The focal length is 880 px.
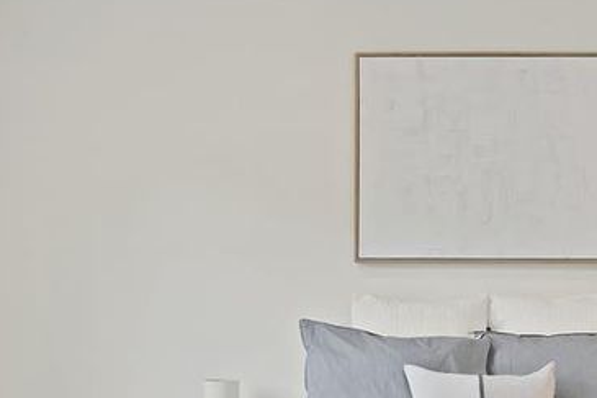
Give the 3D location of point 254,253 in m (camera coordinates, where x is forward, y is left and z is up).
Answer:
(4.02, 0.19, -0.24)

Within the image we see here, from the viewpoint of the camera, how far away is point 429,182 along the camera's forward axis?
12.7 feet

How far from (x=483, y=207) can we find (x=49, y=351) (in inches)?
80.5

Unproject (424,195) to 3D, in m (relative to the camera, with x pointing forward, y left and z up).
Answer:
(3.88, -0.56, 0.02)

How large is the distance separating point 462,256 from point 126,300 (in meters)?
1.51

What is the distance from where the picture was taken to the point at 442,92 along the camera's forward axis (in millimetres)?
3912

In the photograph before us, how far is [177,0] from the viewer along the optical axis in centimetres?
422

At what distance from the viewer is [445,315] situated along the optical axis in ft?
11.6

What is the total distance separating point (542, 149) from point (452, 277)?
688 mm

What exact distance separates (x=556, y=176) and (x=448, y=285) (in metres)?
0.68

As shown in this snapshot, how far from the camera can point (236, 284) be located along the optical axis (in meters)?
4.02

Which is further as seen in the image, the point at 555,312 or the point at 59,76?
the point at 59,76

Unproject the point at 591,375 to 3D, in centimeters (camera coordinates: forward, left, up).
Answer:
(304, -106, -64)

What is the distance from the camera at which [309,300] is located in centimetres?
394

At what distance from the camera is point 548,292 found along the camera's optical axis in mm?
3717

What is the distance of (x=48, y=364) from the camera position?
13.7ft

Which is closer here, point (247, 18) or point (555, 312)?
point (555, 312)

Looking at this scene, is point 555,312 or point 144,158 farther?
point 144,158

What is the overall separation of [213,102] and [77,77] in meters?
0.62

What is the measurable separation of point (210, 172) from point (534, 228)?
4.79 ft

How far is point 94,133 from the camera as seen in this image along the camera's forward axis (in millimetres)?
4244
